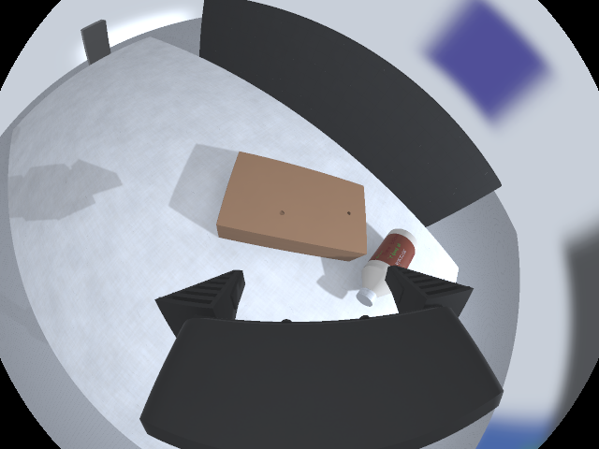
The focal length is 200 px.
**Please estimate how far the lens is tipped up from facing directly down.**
approx. 28°

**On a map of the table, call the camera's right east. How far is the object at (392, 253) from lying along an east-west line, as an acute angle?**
approx. 45°

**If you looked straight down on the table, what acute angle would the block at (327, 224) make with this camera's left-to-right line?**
approx. 6°

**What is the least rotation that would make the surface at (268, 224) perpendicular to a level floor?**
approx. 90°

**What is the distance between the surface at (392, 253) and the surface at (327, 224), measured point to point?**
approx. 11.8cm

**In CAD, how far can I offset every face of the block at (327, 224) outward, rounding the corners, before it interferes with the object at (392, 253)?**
approx. 1.8cm

